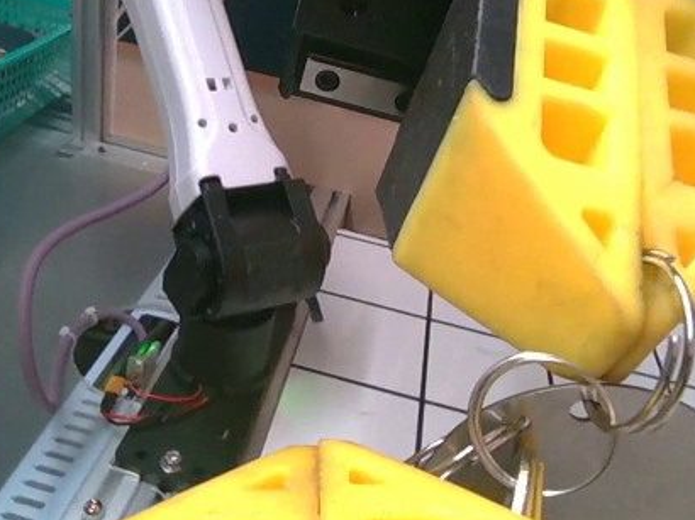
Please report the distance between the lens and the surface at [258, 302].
0.379 meters
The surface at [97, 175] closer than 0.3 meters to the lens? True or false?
False
